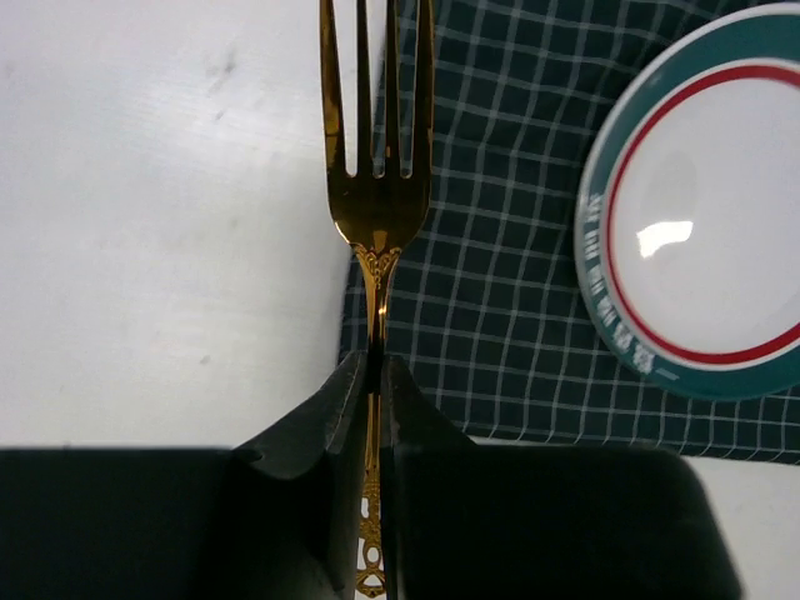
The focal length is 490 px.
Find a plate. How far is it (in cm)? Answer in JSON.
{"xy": [688, 218], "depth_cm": 25.7}
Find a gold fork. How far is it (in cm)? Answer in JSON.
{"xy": [379, 211], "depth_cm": 12.6}
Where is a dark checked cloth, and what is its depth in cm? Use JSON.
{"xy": [493, 330], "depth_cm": 26.3}
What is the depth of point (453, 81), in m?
0.23
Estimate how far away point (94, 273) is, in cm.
23.8
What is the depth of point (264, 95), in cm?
22.8
